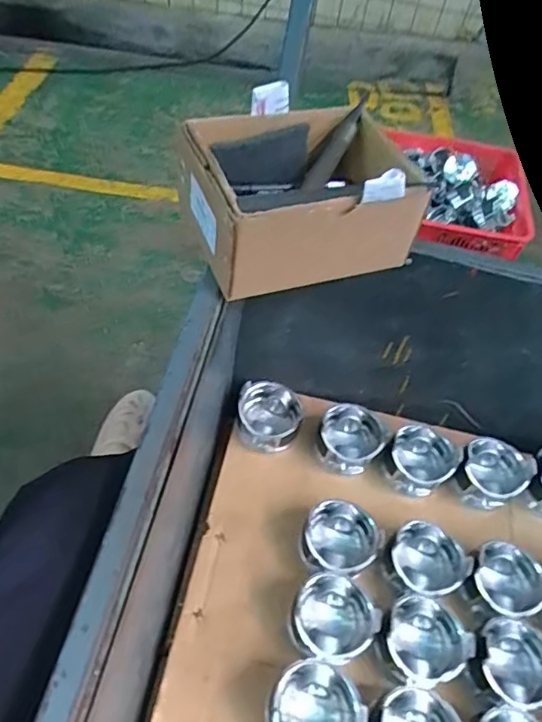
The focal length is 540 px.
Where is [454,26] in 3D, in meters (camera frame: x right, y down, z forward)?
(0.798, -1.457, 2.347)

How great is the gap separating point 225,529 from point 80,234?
3.852 feet

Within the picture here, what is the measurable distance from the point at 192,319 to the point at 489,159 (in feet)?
5.360

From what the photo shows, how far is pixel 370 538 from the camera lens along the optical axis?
0.651 m

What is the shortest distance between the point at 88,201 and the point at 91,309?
17.03 inches

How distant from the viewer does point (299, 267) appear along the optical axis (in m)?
0.486

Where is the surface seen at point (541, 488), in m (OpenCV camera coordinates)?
(0.350, 0.165, 0.697)

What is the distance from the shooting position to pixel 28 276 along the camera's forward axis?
142.3 cm

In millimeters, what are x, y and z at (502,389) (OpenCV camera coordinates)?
(315, 39, 734)

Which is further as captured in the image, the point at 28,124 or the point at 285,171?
the point at 28,124

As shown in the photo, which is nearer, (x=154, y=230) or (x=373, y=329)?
(x=373, y=329)

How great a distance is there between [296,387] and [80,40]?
1.702m

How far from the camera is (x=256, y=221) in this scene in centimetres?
43.0

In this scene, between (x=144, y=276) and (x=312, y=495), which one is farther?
(x=144, y=276)

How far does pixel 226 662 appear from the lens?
23.05 inches

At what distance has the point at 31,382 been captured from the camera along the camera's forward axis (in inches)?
48.46

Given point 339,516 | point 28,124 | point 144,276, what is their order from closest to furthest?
1. point 339,516
2. point 144,276
3. point 28,124

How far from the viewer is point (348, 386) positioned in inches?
30.97

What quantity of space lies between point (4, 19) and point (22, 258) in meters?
1.052

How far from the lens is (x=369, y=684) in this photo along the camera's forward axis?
593 millimetres

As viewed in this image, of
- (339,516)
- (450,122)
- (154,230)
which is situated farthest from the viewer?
(450,122)

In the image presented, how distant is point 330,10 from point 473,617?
91.83 inches

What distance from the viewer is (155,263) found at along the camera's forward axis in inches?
59.45
